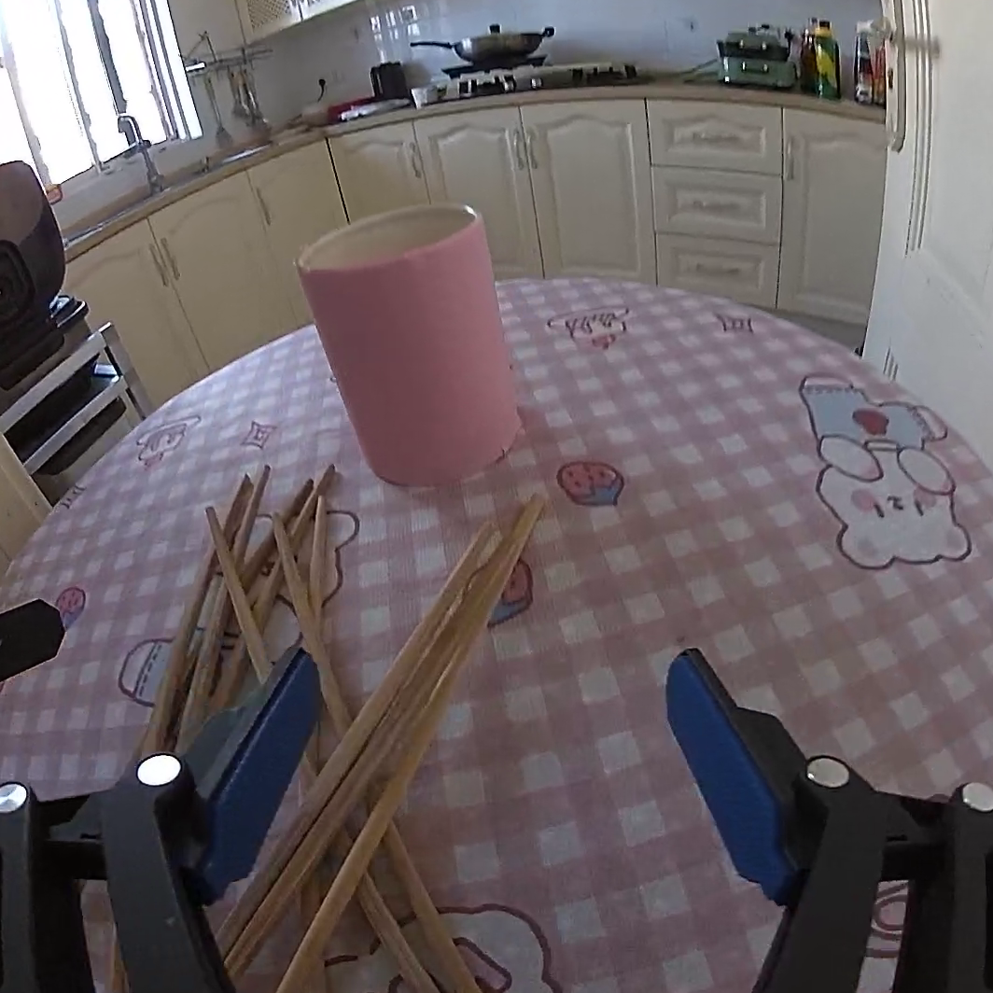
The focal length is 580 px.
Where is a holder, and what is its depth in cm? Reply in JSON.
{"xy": [418, 358], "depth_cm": 21.8}
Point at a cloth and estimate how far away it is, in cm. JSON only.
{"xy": [725, 573], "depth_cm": 19.9}
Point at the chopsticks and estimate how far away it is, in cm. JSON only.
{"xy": [352, 741], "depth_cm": 15.8}
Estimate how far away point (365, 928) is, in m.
0.128
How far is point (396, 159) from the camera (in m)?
1.778
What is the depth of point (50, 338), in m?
0.679
